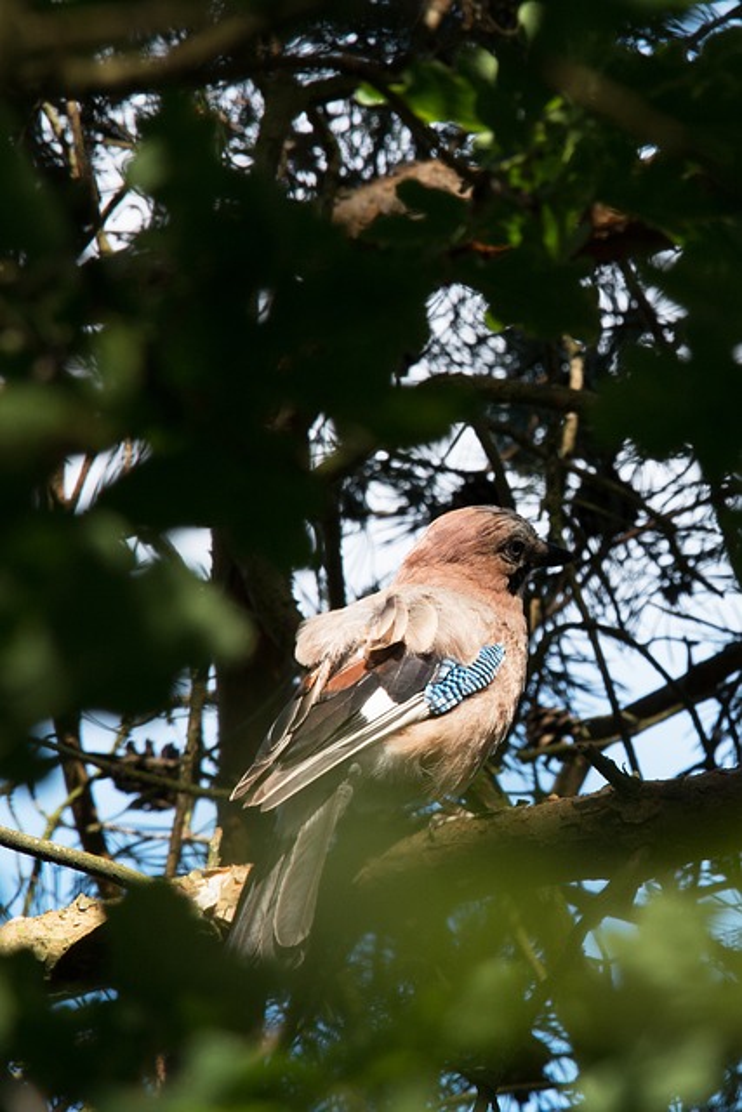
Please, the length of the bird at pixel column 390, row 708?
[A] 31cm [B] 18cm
[A] 31cm
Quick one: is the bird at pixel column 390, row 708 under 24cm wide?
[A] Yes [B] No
[A] Yes
